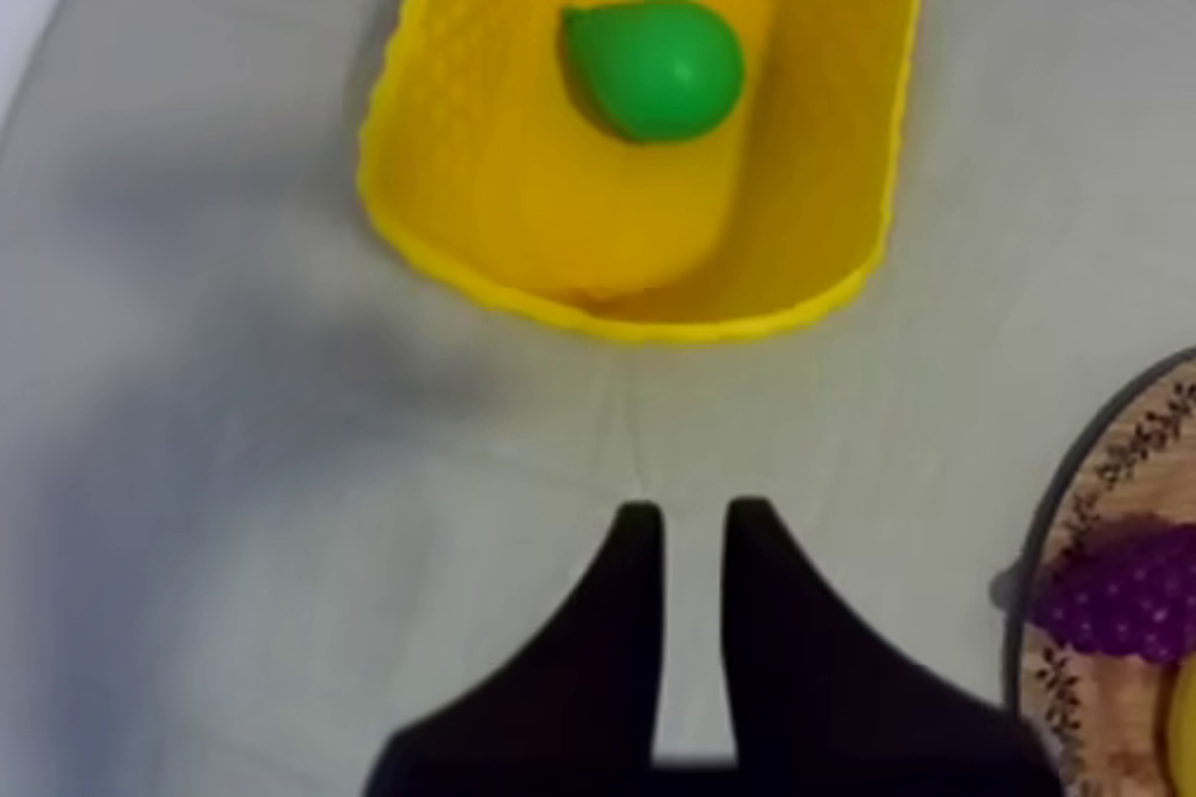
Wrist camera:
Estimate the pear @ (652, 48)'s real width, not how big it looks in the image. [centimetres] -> roughly 7.5cm
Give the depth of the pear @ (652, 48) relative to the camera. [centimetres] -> roughly 37.1cm
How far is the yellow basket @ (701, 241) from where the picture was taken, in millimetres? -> roughly 423mm
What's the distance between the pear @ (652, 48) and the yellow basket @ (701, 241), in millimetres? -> roughly 95mm
